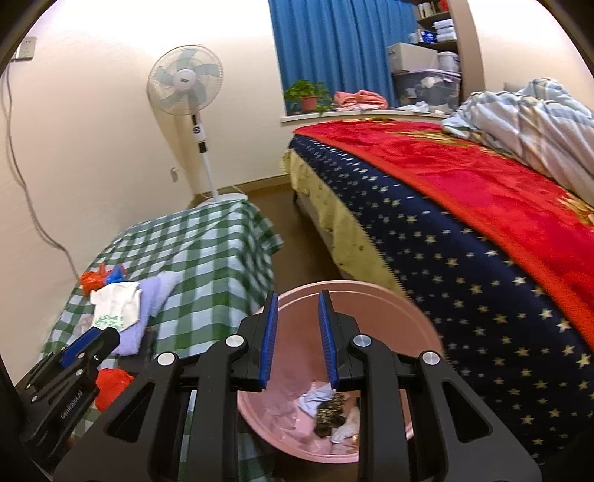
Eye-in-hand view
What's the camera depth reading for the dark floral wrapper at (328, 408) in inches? 14.3 inches.
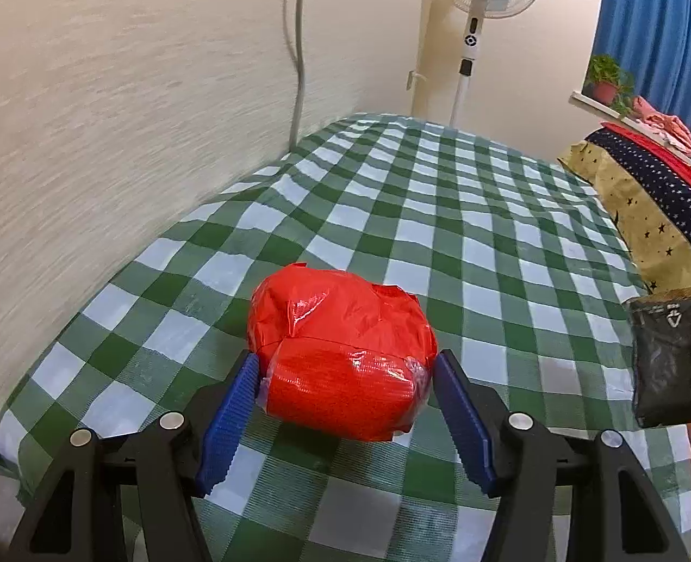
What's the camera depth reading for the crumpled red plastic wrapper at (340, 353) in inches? 4.2 inches.
